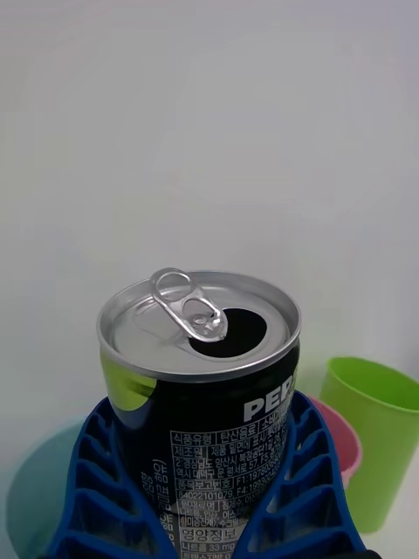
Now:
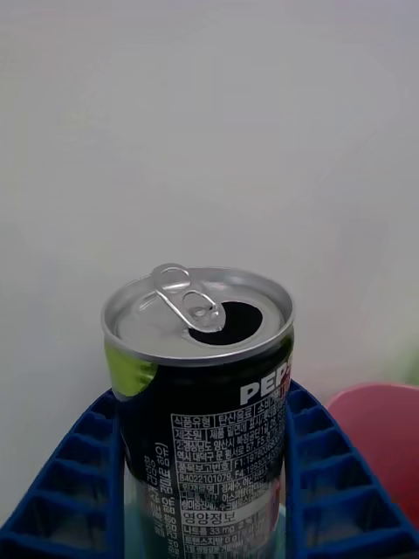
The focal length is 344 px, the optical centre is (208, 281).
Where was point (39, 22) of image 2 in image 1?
[91, 117]
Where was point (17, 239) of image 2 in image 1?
[48, 231]
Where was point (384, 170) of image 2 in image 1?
[278, 237]
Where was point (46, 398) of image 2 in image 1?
[39, 342]
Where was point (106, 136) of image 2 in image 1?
[115, 183]
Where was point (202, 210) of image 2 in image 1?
[163, 238]
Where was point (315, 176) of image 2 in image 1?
[235, 232]
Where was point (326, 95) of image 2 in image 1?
[246, 187]
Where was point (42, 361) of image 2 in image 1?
[43, 314]
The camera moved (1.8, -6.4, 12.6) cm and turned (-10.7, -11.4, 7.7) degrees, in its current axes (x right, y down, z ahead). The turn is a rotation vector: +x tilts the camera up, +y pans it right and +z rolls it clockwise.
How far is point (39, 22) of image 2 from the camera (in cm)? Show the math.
Same point in image 1: (91, 117)
Lens distortion: small
With the camera's turn undone = (91, 117) rotated by (10.7, 11.4, -7.7) degrees = (129, 56)
Shift in x = 129 - 39 = 90 px
Pixels from centre = 129 - 208 = -79 px
Depth = (focal length * move right - pixels from centre * move ahead) / shift = (344 * 1.8 - (-79) * 12.6) / 90 = (619.2 - (-995.4)) / 90 = 1614.6 / 90 = 17.9 cm
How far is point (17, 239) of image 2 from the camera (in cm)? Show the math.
Same point in image 1: (48, 231)
Lens distortion: small
With the camera's turn undone = (48, 231) rotated by (10.7, 11.4, -7.7) degrees = (112, 186)
Shift in x = 112 - 17 = 95 px
Pixels from centre = 112 - 208 = -96 px
Depth = (focal length * move right - pixels from centre * move ahead) / shift = (344 * 1.8 - (-96) * 12.6) / 95 = (619.2 - (-1209.6)) / 95 = 1828.8 / 95 = 19.3 cm
